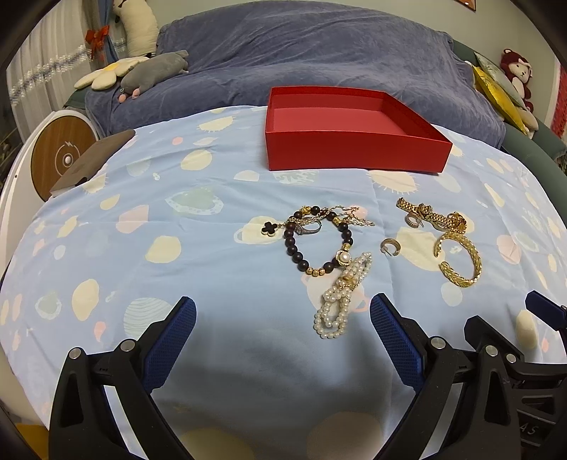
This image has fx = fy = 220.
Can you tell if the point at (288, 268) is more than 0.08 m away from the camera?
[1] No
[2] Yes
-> [2] Yes
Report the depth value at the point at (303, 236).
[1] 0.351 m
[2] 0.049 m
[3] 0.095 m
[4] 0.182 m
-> [4] 0.182 m
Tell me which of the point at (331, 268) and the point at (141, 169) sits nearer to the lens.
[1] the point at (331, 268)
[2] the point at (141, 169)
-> [1] the point at (331, 268)
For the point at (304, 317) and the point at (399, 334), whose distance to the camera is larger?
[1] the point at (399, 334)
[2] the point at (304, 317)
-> [2] the point at (304, 317)
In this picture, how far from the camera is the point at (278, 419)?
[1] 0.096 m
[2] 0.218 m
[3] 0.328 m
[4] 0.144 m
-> [1] 0.096 m
